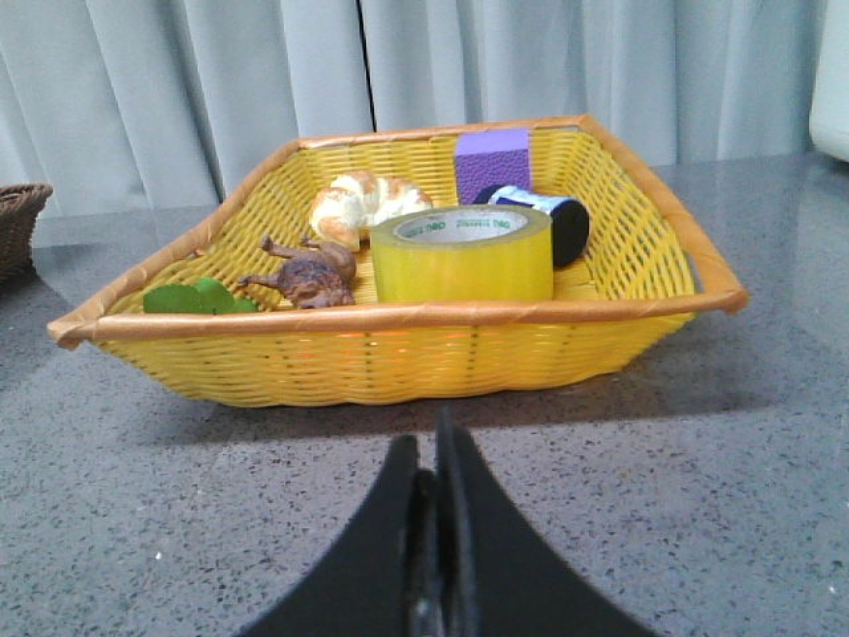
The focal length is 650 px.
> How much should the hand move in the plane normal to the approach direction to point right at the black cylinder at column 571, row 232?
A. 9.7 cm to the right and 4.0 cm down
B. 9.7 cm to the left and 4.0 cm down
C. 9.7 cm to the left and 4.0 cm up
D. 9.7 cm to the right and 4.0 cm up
A
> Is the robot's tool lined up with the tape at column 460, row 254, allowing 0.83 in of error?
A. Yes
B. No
B
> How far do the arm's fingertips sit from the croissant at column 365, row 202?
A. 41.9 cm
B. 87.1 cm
A
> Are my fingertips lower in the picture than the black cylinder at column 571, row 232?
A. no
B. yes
B
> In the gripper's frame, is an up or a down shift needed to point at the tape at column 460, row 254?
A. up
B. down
B
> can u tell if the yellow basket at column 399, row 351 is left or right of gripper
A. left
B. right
A
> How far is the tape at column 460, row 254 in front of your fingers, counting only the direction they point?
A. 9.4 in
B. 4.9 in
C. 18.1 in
A
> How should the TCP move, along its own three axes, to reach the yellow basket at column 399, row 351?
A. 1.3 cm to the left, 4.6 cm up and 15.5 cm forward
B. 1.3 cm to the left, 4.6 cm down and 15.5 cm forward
B
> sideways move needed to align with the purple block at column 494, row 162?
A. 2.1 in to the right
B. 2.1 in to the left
A
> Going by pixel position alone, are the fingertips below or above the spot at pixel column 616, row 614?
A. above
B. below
A
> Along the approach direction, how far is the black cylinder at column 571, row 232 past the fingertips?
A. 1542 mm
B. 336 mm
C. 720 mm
B
